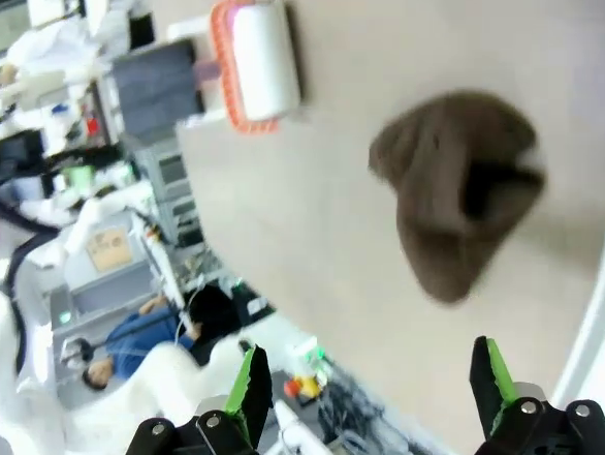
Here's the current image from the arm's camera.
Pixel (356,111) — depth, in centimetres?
29.5 cm.
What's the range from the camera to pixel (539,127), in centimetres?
17.6 cm.
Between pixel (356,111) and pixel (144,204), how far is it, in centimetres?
186.7 cm.
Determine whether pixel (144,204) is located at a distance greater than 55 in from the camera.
Yes.
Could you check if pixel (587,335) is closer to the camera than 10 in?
Yes.
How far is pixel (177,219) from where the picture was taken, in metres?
2.081 m.
